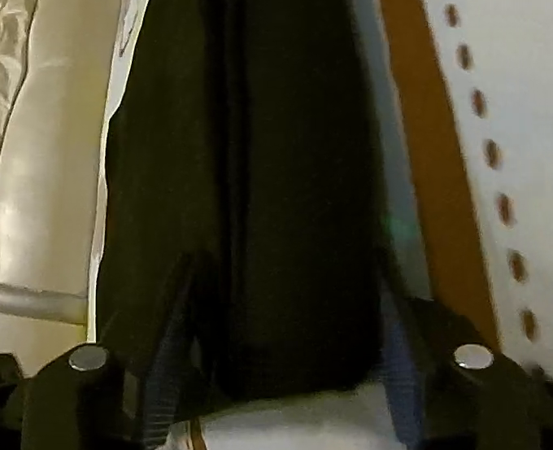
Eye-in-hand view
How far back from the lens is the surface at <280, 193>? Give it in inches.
It's about 4.5 inches away.
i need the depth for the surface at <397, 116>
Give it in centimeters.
Close to 13.1 centimeters.
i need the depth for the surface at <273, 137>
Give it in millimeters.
Approximately 118 millimeters.
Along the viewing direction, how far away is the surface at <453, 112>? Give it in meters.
Estimated at 0.110 meters.
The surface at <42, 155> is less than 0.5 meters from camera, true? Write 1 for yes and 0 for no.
0
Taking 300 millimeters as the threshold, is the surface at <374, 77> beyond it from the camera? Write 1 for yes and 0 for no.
0
